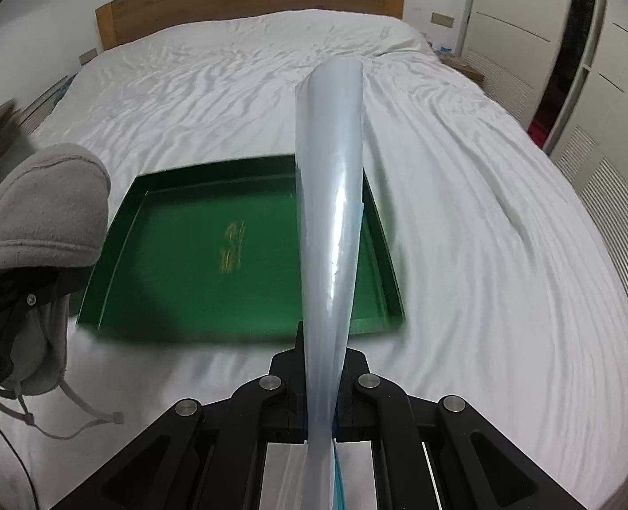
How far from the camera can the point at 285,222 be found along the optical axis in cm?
31.3

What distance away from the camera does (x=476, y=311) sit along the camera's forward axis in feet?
0.808

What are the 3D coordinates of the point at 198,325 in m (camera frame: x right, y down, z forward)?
(-0.111, 0.067, 0.240)

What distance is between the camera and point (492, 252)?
0.284 meters

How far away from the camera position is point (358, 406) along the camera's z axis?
73mm

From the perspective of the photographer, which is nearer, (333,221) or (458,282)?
(333,221)

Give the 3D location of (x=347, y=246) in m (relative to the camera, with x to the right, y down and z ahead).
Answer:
(0.010, -0.003, 0.086)

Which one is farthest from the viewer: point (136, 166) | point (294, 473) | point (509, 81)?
point (509, 81)

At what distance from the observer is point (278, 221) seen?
31.4 cm

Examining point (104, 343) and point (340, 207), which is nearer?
point (340, 207)

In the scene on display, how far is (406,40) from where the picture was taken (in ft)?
2.585

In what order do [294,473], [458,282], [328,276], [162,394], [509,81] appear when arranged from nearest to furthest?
[328,276], [294,473], [162,394], [458,282], [509,81]

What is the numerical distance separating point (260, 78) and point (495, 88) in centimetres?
143.0

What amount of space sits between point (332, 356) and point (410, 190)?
0.295 m

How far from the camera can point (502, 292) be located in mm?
256

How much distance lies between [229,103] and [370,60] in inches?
20.80

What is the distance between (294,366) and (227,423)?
35mm

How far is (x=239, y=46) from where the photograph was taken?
771 millimetres

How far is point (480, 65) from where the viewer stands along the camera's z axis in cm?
116.0

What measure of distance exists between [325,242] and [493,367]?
246 millimetres

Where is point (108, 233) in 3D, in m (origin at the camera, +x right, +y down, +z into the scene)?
(-0.247, -0.027, 0.261)

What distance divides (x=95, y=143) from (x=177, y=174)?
353 mm
